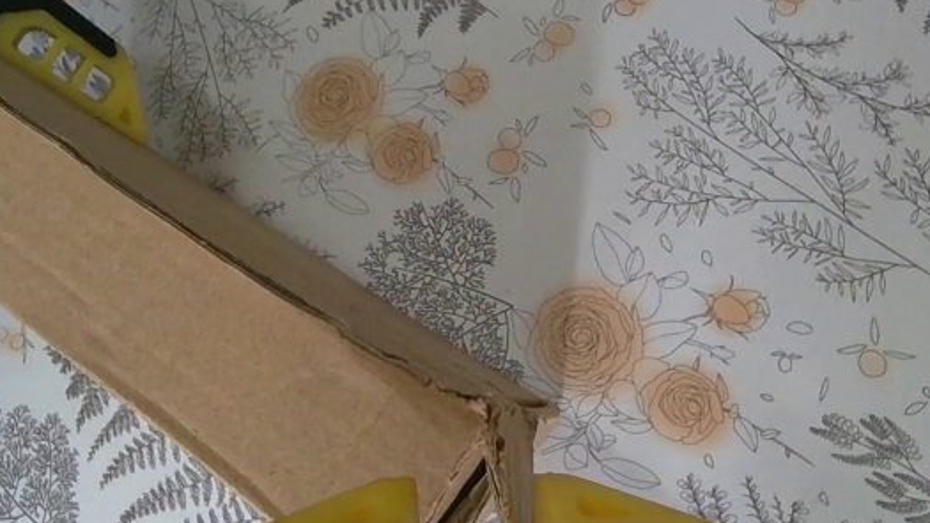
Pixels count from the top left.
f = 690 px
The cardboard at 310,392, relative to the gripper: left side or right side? Left.
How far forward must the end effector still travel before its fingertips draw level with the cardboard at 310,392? Around 2.2cm.
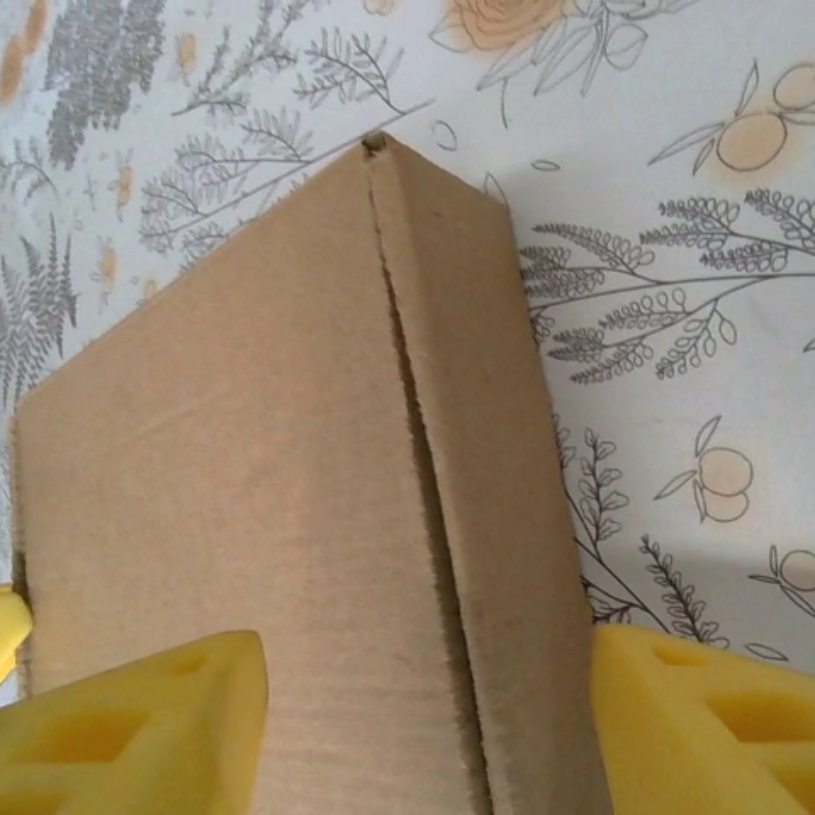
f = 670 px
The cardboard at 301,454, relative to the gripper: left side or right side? Left.
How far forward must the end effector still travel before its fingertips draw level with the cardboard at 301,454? Around 4.5cm.
